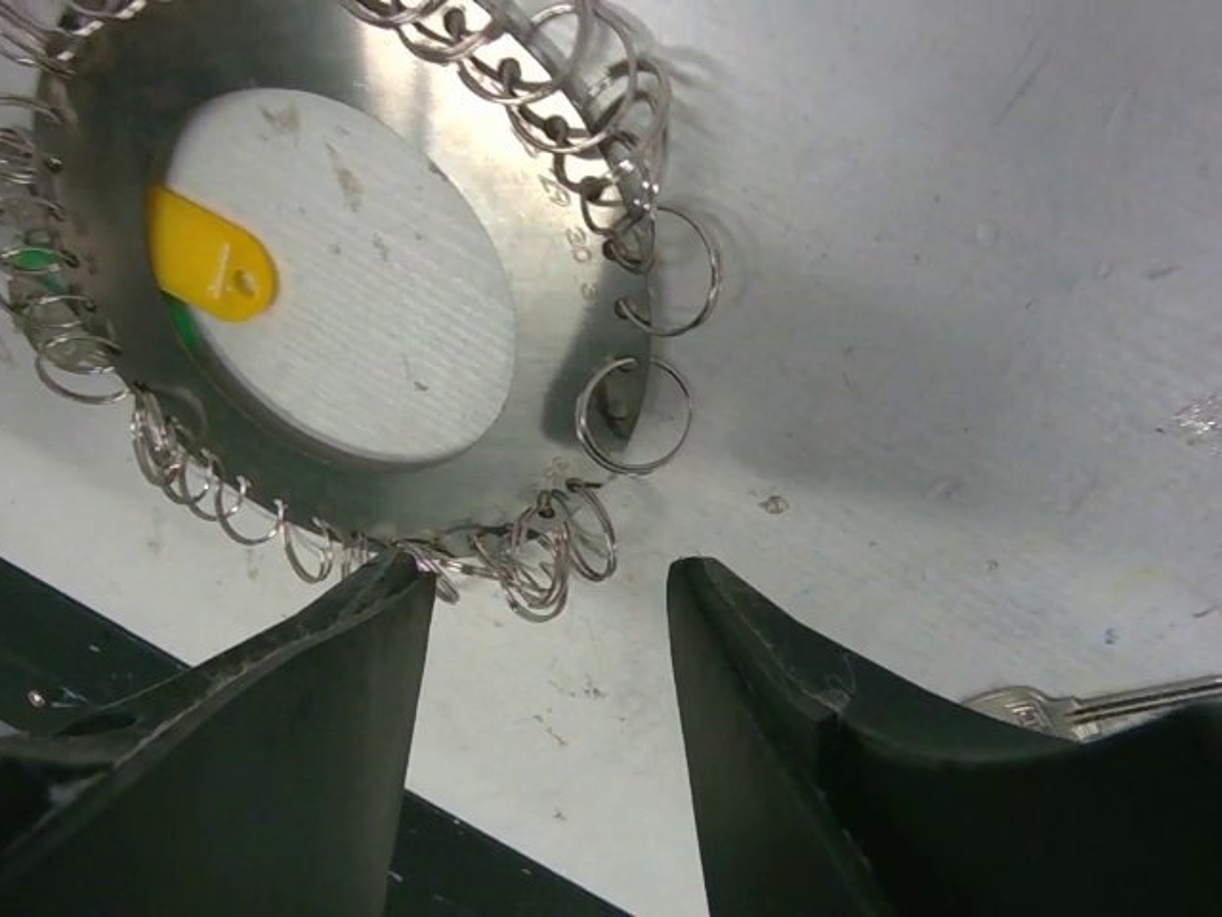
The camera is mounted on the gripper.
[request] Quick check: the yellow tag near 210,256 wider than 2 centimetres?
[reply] Yep.
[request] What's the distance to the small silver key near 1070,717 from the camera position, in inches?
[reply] About 7.1 inches.
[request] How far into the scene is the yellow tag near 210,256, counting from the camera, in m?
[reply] About 0.180 metres.
